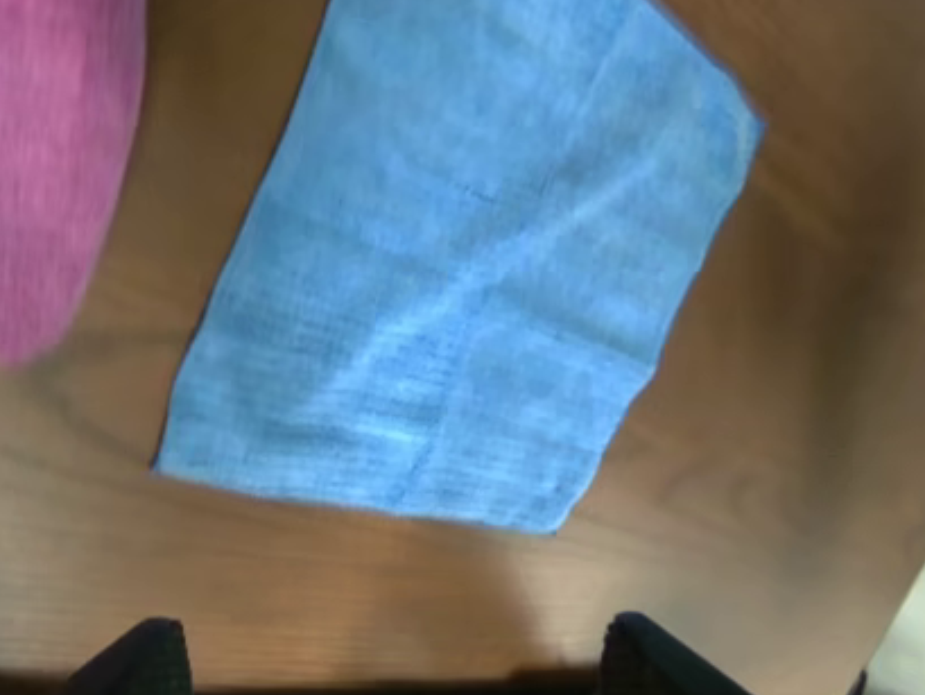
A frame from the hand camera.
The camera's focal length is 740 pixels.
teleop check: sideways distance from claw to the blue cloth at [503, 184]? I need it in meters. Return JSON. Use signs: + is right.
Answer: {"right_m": 0.064}
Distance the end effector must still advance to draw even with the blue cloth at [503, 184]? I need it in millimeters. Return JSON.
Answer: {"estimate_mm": 319}
